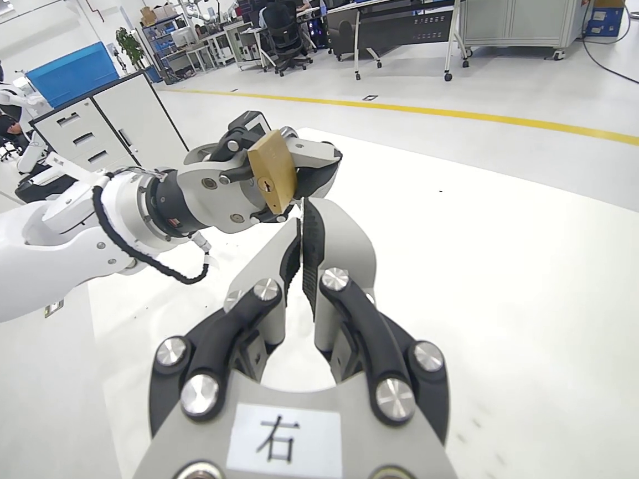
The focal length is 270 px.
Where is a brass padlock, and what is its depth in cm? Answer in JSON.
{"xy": [273, 179], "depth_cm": 18.0}
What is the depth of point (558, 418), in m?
0.177
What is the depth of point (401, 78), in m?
2.575
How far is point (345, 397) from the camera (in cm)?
6.2
